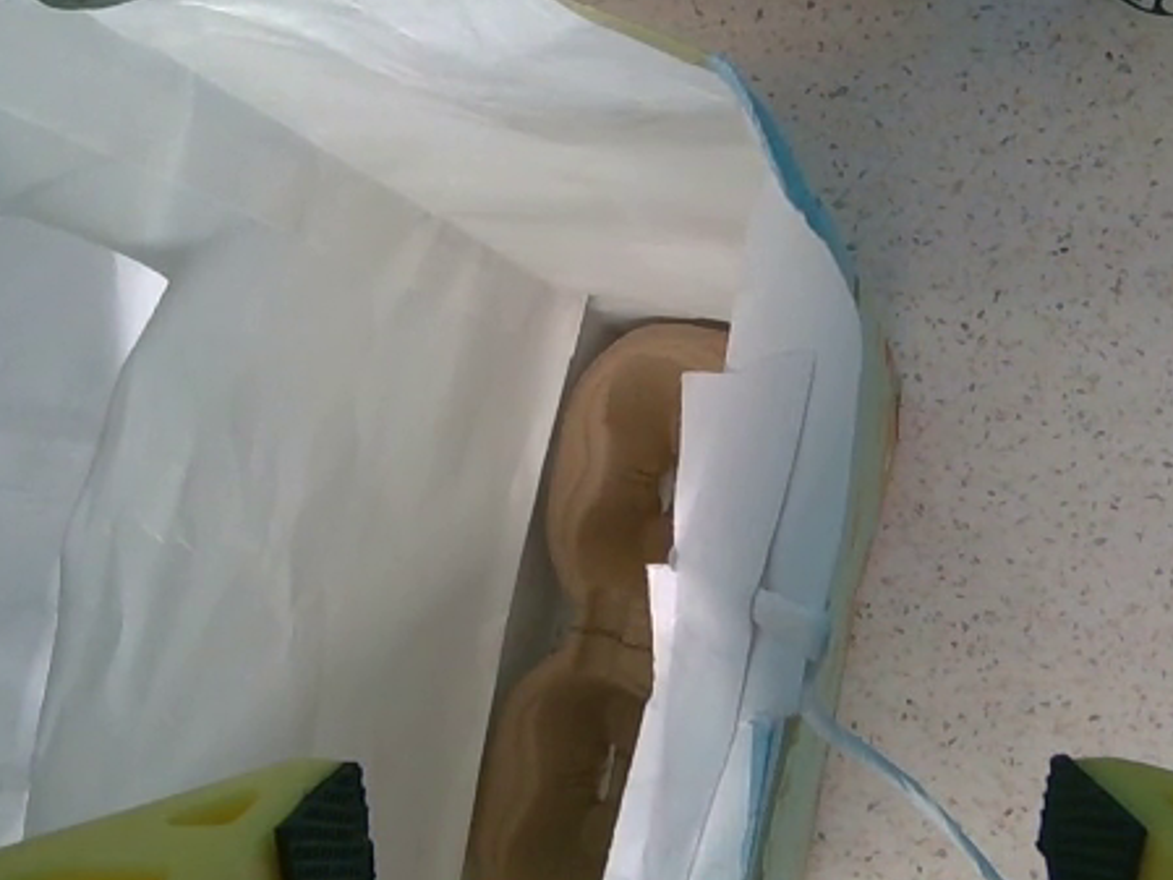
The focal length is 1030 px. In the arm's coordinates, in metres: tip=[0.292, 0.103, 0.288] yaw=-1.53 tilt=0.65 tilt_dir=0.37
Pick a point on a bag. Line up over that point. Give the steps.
Bag: at (257, 246)
Where the gripper would land: (778, 742)
Offset right in the picture ≈ -0.115 m
Offset up in the picture ≈ 0.092 m
Picture right, in the arm's axes = (cos(yaw), sin(yaw)) = (cos(-1.53), sin(-1.53)) = (0.041, -0.999)
Picture up, in the arm's axes = (-sin(yaw), cos(yaw)) = (0.999, 0.041)
Move = offset right · picture right + offset up · picture up = -0.115 · (0.041, -0.999) + 0.092 · (0.999, 0.041) = (0.087, 0.119) m
New position = tip + move = (0.292, 0.103) + (0.087, 0.119) = (0.379, 0.222) m
Length of the move = √(0.087² + 0.119²) = 0.147 m
Lined up before the move (within 0.02 m)? 0.147 ≥ 0.02, so no
